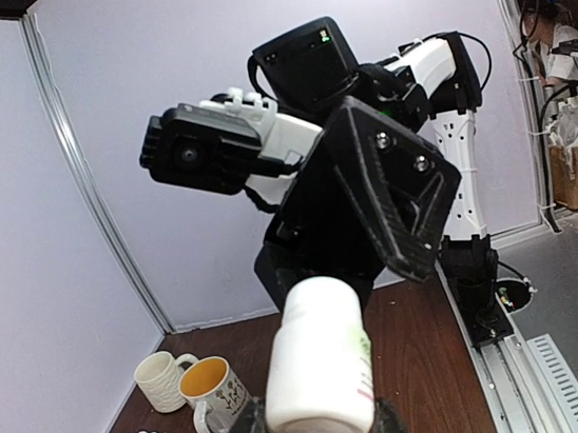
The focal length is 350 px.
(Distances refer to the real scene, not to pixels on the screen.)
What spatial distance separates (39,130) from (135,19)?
348mm

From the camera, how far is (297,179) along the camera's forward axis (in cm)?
17.2

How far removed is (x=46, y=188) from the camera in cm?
69.6

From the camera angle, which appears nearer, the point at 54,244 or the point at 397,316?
the point at 397,316

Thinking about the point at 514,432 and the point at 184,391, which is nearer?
the point at 514,432

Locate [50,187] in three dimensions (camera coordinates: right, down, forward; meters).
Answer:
(-0.562, -0.074, 0.707)

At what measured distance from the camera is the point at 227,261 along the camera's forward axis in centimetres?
84.5

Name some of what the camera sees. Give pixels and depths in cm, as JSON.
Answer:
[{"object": "white pill bottle", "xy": [321, 363], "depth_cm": 8.1}]

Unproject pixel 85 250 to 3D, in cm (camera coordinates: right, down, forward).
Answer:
(-49.5, 7.7, 76.8)

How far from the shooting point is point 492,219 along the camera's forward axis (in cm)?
70.0

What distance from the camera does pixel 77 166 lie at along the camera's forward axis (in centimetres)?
78.9

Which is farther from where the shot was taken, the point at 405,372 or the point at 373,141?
the point at 405,372

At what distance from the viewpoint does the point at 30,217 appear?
631 mm

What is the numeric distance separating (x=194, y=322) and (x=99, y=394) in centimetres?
34.8

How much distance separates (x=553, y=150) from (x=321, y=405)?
0.856 m

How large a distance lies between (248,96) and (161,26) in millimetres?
647

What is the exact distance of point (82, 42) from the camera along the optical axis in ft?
2.272

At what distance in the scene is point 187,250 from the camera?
0.851 meters
